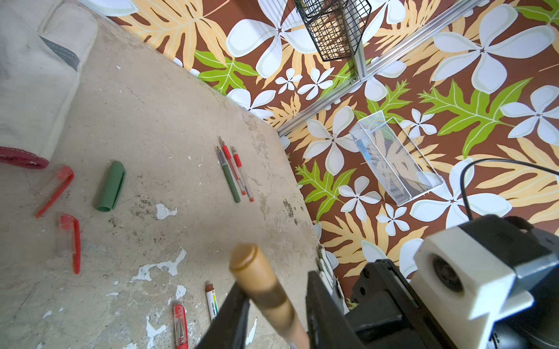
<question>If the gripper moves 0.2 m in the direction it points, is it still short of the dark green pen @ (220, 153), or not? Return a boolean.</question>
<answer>True</answer>
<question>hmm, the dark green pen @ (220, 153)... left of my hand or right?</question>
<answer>left</answer>
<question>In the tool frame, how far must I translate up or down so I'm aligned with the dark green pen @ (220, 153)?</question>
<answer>Down: 0.068 m</answer>
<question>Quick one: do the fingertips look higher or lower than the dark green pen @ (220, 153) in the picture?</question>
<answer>Lower</answer>
